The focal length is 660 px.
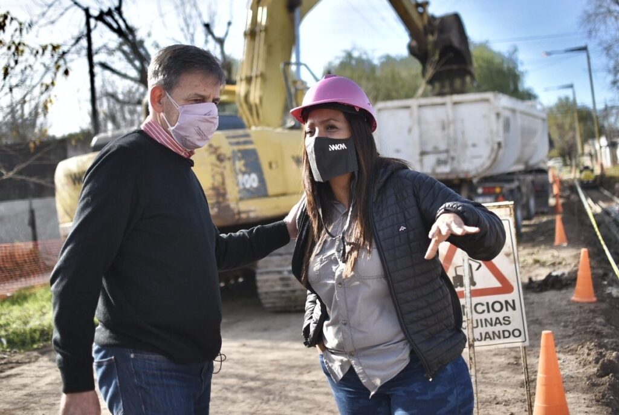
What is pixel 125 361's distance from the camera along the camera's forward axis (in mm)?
2152

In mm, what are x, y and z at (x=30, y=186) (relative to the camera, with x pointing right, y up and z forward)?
(-8205, 631, 19375)

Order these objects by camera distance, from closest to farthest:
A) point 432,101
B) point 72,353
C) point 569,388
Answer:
point 72,353, point 569,388, point 432,101

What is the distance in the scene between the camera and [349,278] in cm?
234

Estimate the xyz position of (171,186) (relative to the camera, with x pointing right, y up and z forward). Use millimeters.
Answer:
(-475, 74, 2266)

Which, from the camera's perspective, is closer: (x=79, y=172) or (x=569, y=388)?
(x=569, y=388)

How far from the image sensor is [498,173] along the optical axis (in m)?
15.4

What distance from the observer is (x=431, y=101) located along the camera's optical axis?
550 inches

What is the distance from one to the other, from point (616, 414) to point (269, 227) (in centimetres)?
309

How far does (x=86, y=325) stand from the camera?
78.0 inches

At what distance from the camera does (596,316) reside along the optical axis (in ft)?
23.4

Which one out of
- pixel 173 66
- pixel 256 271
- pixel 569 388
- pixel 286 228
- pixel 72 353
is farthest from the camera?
pixel 256 271

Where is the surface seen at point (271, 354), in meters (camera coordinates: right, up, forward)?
(-0.39, -1.49, 6.68)

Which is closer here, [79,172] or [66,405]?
[66,405]

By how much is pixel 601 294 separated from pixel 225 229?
4815 millimetres

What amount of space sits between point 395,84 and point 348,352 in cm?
3816

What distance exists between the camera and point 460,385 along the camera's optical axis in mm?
2303

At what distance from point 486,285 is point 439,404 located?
2182 mm

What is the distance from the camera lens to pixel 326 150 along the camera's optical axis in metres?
2.49

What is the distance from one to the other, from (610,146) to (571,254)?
34.8 meters

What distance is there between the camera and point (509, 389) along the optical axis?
5.17m

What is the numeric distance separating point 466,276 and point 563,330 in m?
3.37
